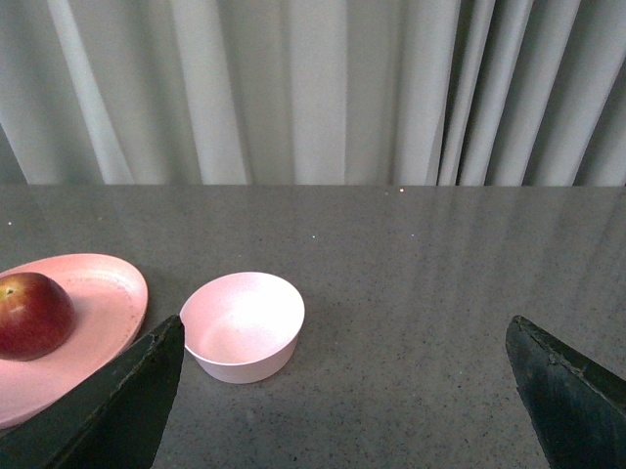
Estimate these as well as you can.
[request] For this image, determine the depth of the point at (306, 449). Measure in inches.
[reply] I'd say 12.2 inches.
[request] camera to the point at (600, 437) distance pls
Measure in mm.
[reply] Estimated at 72 millimeters.
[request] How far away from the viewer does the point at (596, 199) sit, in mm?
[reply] Somewhere near 682 millimeters.
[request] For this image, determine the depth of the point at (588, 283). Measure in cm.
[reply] It's roughly 48.4 centimeters from the lens.
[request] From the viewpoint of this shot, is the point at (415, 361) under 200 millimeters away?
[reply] nope
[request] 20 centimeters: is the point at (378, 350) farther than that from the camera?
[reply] yep
